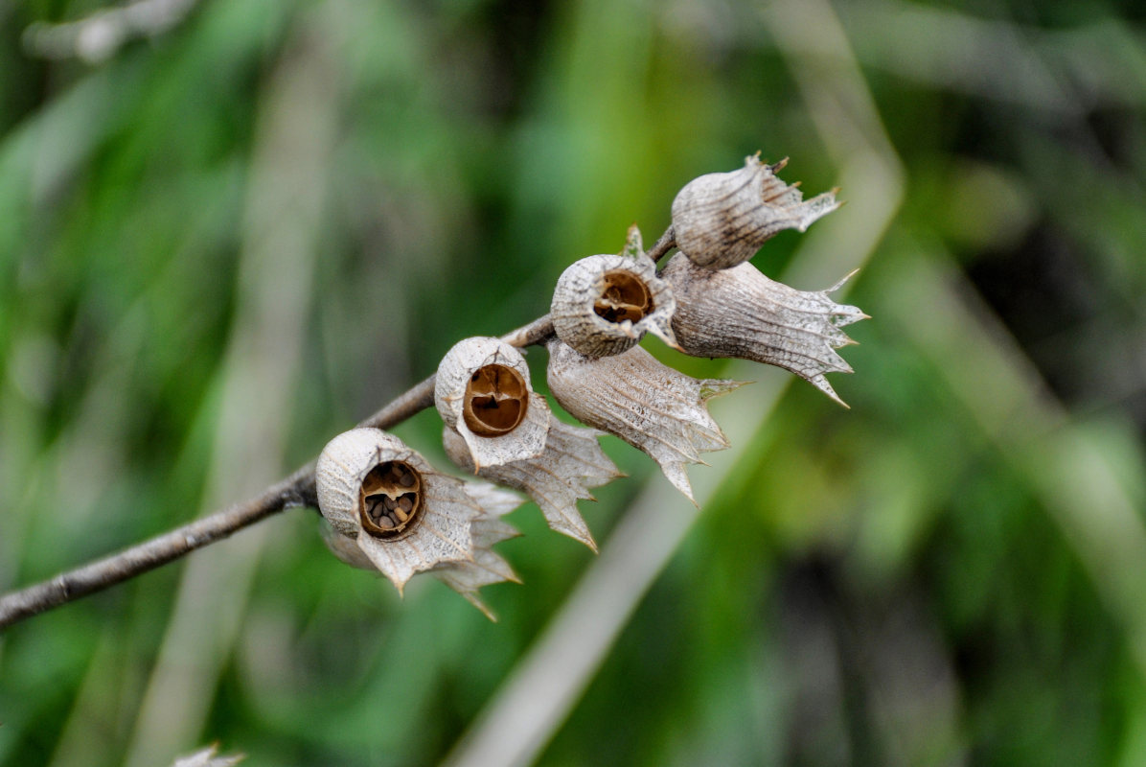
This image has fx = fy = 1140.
The estimated length of the spiky calyx at pixel column 642, row 404 is 2.4 centimetres.
By real-world size, the winner out of the cluster of seed pods and the grey seed pod at pixel column 760, row 320 is the cluster of seed pods.
The Euclidean distance from the seed capsule at pixel column 381, row 502 to the cluster of seed pods at pixel column 586, row 386 measures 2.9 centimetres.
The breadth of the cluster of seed pods is about 2.8 centimetres.
Side to side, the width of the seed capsule at pixel column 381, row 502 is about 1.4 centimetres.
